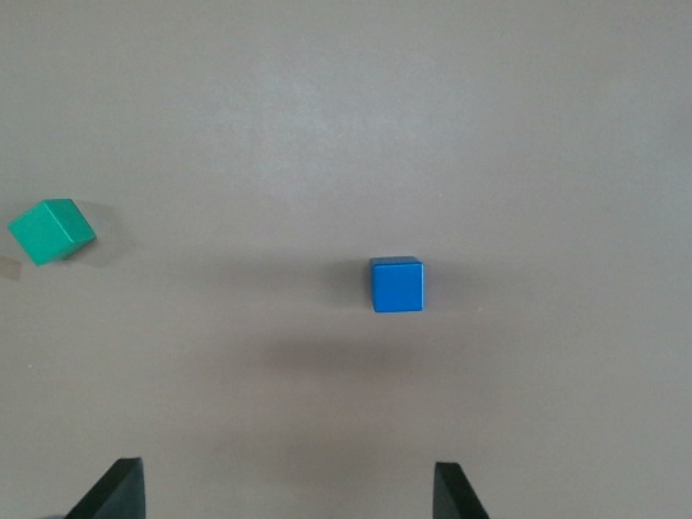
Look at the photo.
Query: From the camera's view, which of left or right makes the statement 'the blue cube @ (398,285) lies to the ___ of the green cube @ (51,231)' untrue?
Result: left
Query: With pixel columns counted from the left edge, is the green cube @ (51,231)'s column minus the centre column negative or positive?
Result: negative
